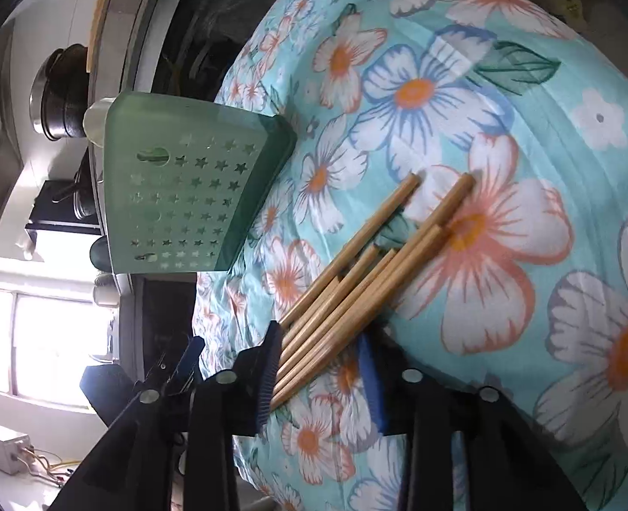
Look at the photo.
the floral cloth @ (513, 108) camera depth (inches):
2
the surface at (452, 254) distance from viewpoint (inches):
3
the mint green star-punched utensil holder @ (182, 186) depth value (inches):
7
dist the surface at (123, 226) to the floral cloth @ (513, 108) (inches):
10
the surface at (312, 82) vs the surface at (332, 396) closest:
surface at (332, 396)
